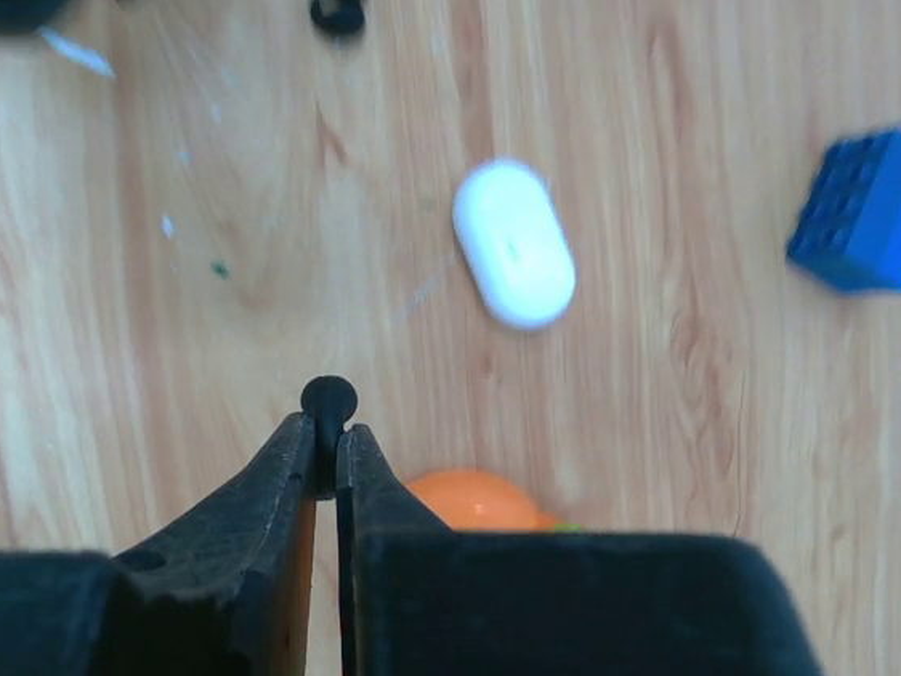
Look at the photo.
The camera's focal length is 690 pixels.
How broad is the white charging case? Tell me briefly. Around 1.6 inches, I'd say.
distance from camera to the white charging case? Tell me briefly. 10.4 inches or so.
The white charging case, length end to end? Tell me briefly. Roughly 2.7 inches.
